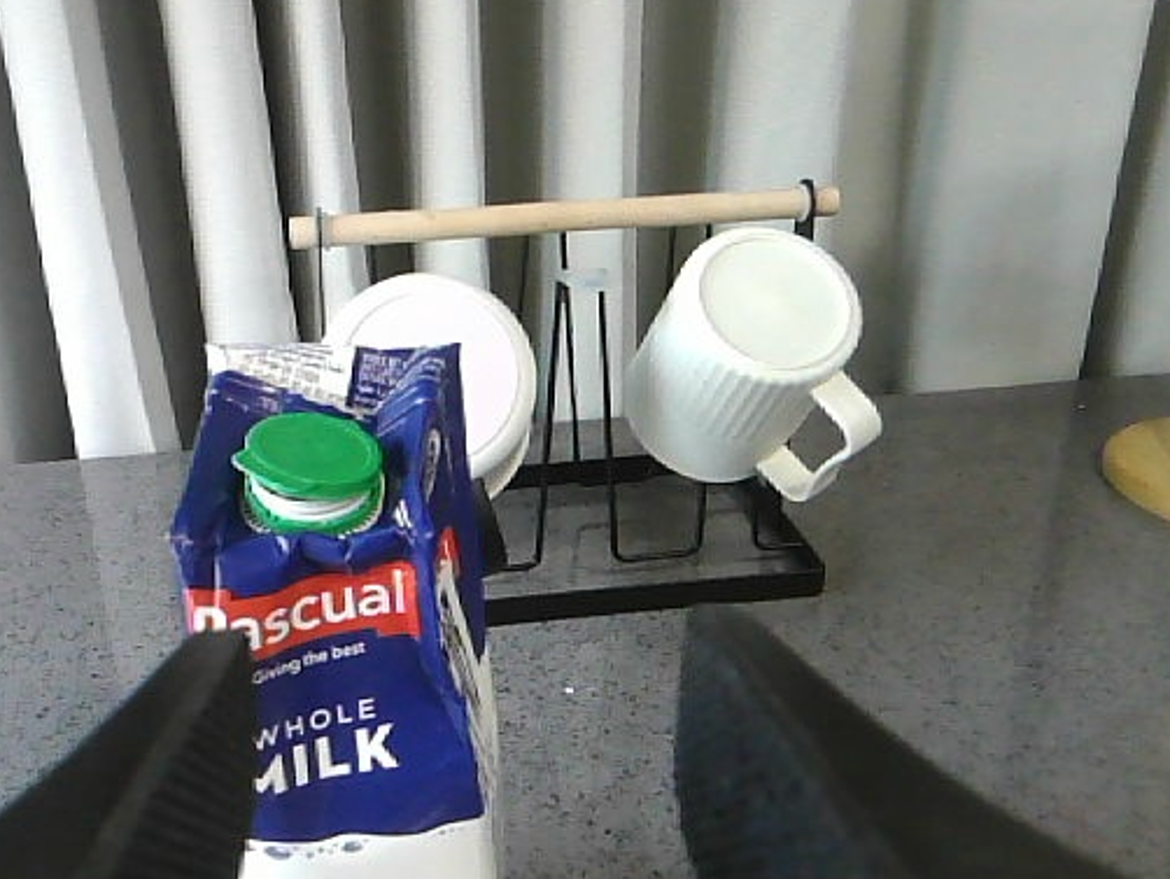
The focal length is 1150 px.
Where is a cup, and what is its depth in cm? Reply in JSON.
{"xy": [753, 336], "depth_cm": 44.9}
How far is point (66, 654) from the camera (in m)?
0.506
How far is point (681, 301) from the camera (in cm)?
46.0
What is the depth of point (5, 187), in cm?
65.0
